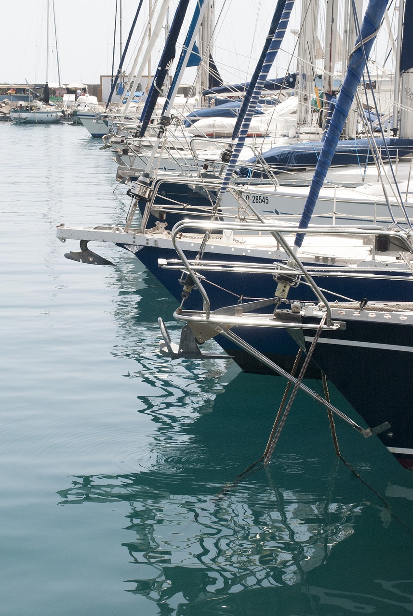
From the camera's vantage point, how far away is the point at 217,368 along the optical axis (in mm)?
8133

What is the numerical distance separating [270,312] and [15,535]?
3225 millimetres

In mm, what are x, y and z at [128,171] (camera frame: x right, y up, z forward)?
(-1456, 2549, 13375)

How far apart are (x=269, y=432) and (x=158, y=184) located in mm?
3502

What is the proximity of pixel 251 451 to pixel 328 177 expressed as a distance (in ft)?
24.6

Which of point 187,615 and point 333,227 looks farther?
point 333,227

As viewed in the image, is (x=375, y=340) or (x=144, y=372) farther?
(x=144, y=372)

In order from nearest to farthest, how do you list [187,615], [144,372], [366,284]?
[187,615], [366,284], [144,372]

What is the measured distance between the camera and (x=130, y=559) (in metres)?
4.49

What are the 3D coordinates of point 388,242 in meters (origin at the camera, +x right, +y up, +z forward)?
(1.79, 0.65, 7.06)

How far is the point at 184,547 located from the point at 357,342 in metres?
1.75

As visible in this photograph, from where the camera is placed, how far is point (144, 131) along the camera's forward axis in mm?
13367

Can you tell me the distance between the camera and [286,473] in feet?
18.1

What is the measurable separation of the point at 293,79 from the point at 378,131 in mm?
6881

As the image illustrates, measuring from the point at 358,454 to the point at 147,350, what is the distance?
136 inches

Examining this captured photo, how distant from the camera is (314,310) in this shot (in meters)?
4.70

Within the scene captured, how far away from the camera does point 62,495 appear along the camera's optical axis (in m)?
5.25

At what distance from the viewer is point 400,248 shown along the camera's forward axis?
7223 millimetres

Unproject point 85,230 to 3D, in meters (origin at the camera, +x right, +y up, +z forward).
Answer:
(-1.28, 0.82, 7.58)

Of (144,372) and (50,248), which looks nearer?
(144,372)

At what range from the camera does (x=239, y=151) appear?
7074 millimetres

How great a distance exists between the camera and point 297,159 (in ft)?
42.0

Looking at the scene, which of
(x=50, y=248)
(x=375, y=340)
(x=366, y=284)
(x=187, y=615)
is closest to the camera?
(x=187, y=615)
